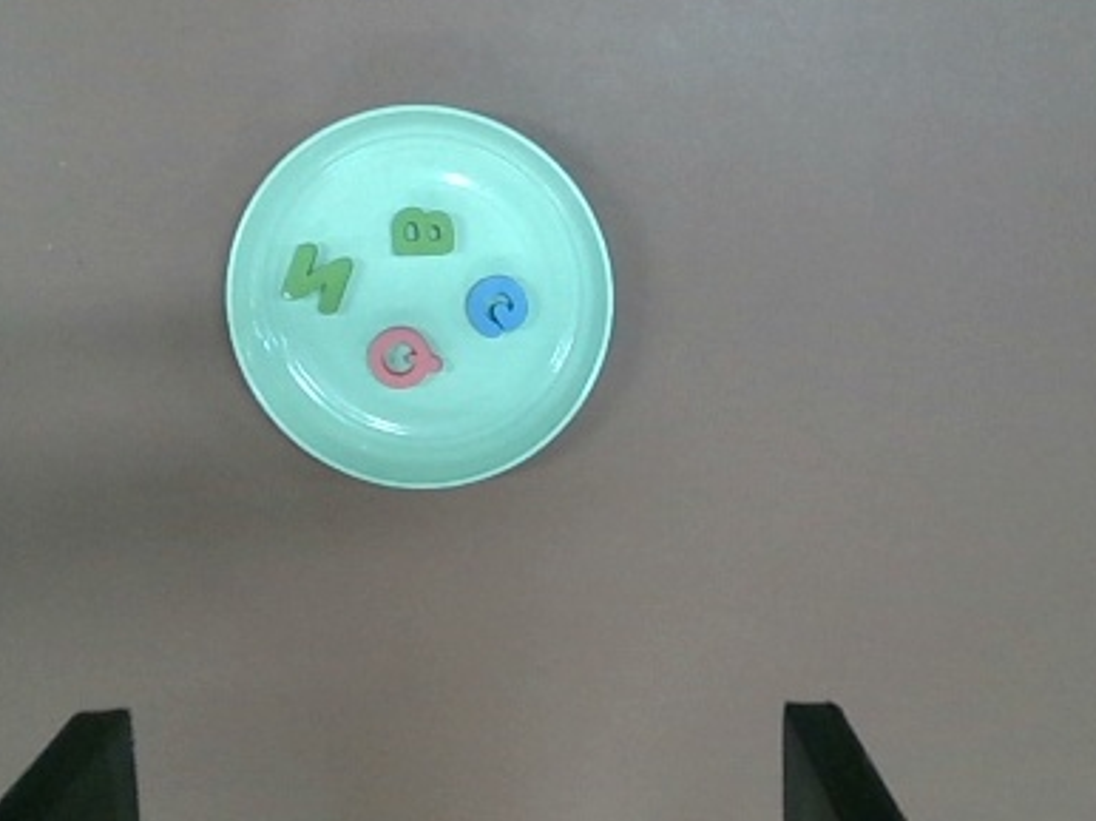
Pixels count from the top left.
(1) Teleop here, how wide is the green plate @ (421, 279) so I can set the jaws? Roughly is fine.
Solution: about 20 cm
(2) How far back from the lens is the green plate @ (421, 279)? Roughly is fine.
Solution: about 58 cm
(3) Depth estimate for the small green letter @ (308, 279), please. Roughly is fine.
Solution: about 58 cm
